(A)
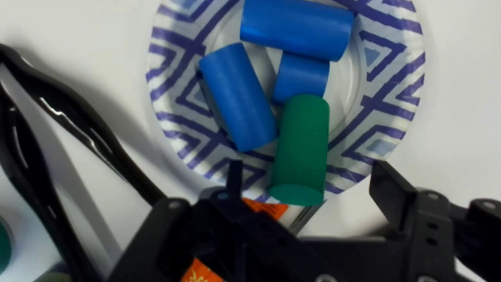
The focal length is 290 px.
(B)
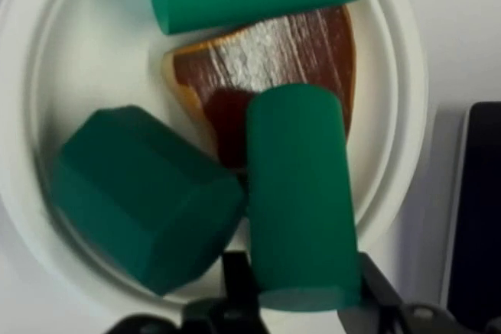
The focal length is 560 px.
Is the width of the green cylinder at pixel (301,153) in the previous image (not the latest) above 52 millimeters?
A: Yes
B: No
B: No
